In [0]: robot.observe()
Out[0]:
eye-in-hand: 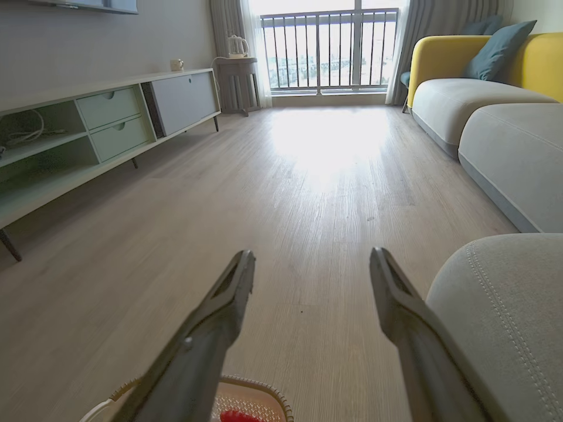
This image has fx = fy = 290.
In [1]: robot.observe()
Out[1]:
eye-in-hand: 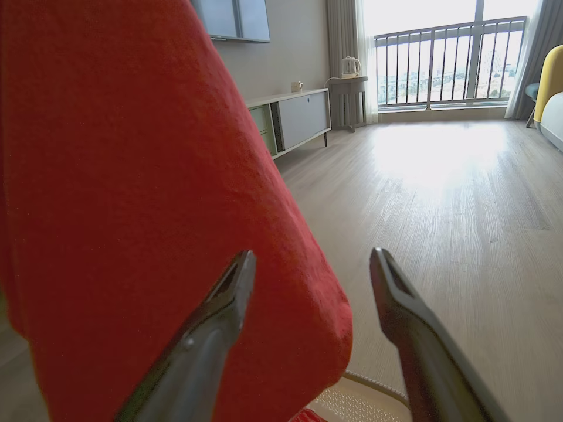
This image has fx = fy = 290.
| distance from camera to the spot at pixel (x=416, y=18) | 3.08 metres |
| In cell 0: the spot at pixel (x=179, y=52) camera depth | 2.67 metres |
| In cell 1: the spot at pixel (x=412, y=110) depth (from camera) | 3.28 metres |
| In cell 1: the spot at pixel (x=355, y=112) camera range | 3.36 metres |
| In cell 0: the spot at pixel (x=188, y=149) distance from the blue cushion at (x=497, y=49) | 2.33 metres |
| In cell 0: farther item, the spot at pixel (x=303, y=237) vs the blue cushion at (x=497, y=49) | the blue cushion at (x=497, y=49) |
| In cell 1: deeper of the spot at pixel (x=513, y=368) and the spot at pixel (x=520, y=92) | the spot at pixel (x=520, y=92) |
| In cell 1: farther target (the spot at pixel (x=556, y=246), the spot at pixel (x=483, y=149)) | the spot at pixel (x=483, y=149) |
